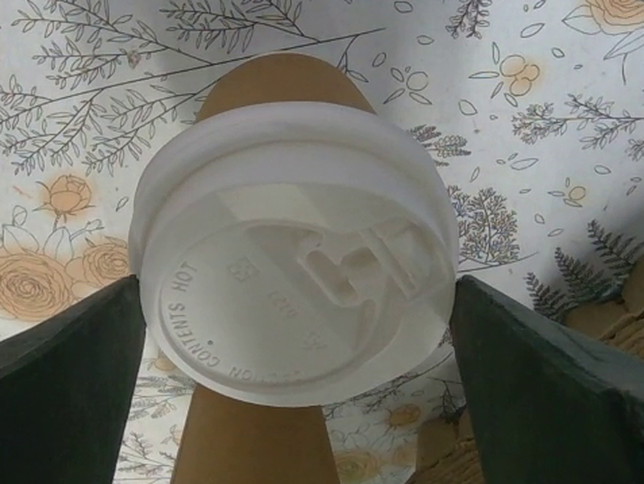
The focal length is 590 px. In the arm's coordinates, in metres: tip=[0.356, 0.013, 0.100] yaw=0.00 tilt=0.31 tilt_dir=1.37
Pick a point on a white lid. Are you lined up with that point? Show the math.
White lid: pixel (294, 283)
Where the gripper would land: (296, 286)
Gap right in the image ≈ -0.001 m
Gap up in the image ≈ 0.006 m
Image right, in the arm's axes = (cos(yaw), sin(yaw)) = (cos(0.00), sin(0.00)) = (1.000, 0.000)
Image up, in the arm's axes = (-sin(yaw), cos(yaw)) = (0.000, 1.000)
Move = gap right * image right + gap up * image up = -0.001 * (1.000, 0.000) + 0.006 * (0.000, 1.000) = (-0.001, 0.006) m
Target = tip + move = (0.356, 0.013) + (-0.001, 0.006) = (0.355, 0.019) m
Distance to move = sqrt((-0.001)^2 + 0.006^2) = 0.006 m
Lined up (within 0.02 m)? 0.006 < 0.02, so yes
